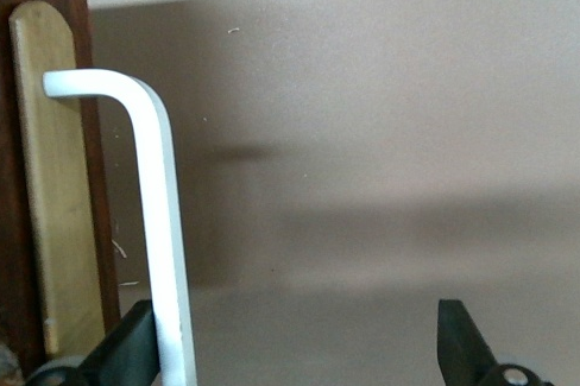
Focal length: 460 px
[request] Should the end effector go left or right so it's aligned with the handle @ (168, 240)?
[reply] left
